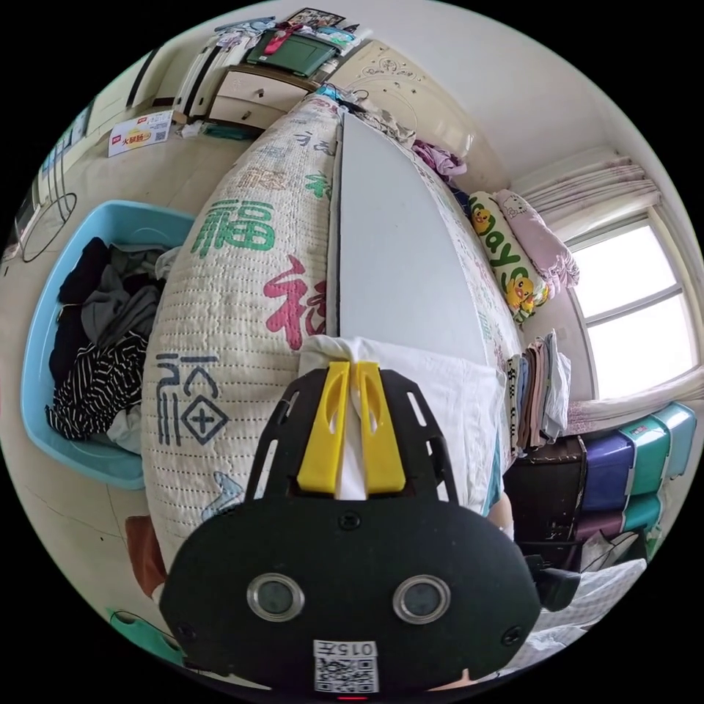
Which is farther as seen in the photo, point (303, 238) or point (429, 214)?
point (429, 214)

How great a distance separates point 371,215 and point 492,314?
24.32 inches

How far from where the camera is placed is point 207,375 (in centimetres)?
12.7

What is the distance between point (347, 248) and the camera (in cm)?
23.3

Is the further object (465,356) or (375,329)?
(465,356)

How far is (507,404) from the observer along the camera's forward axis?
57.2cm

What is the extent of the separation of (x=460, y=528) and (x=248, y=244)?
249 mm

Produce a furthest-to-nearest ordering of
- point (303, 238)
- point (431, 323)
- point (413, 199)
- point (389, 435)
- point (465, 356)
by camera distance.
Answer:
point (413, 199) → point (465, 356) → point (431, 323) → point (303, 238) → point (389, 435)

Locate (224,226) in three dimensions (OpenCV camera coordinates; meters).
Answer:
(-0.139, -0.140, 0.164)

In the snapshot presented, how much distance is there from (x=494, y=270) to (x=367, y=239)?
50.30 inches

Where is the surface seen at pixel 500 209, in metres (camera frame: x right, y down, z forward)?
(1.035, -1.065, 1.011)

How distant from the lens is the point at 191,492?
3.82 inches

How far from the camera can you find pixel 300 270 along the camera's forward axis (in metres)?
0.20

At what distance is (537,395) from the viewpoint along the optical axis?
55.6cm

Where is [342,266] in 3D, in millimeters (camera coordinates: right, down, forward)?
(-15, -104, 218)

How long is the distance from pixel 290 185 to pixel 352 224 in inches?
4.53

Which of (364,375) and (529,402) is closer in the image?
(364,375)

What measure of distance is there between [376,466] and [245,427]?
0.11 metres

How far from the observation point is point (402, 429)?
79 mm

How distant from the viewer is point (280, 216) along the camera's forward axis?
0.671 ft

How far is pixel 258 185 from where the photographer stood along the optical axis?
199 millimetres

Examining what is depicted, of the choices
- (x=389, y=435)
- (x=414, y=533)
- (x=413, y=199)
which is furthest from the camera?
(x=413, y=199)

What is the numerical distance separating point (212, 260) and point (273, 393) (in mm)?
136
